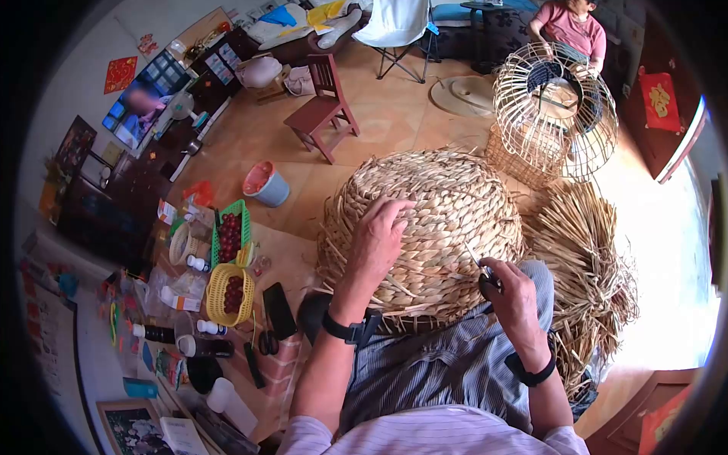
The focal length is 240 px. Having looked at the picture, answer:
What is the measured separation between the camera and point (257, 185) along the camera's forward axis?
48.78 inches

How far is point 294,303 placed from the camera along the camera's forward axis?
2.000 ft

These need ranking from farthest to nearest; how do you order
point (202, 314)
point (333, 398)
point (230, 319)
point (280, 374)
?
point (202, 314)
point (230, 319)
point (280, 374)
point (333, 398)

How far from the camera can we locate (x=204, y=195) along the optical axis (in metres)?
1.709

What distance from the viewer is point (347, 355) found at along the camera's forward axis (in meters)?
0.323

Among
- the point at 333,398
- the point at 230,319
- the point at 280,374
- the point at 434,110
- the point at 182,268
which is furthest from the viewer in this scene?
the point at 434,110

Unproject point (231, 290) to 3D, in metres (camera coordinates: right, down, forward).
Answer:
(-0.454, 0.212, 0.685)

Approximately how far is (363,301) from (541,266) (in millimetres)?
407

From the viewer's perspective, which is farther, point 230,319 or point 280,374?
point 230,319

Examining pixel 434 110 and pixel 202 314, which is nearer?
pixel 202 314

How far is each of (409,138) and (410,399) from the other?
1.287 metres

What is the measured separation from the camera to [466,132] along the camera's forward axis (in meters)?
1.133

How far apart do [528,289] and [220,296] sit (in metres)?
0.854

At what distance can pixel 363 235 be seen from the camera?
1.126 ft

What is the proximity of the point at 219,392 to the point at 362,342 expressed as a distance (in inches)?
22.36

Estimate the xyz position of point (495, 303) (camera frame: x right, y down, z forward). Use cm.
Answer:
(21.4, 12.4, 32.5)

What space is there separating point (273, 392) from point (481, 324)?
59.1 centimetres

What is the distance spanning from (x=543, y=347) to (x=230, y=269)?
0.877 metres

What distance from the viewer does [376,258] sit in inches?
13.22

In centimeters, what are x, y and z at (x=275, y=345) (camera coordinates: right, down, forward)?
(-25.6, 33.6, 57.6)

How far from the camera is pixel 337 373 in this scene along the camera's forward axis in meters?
0.303

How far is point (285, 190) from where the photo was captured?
131.7cm

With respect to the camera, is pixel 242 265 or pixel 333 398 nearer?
pixel 333 398
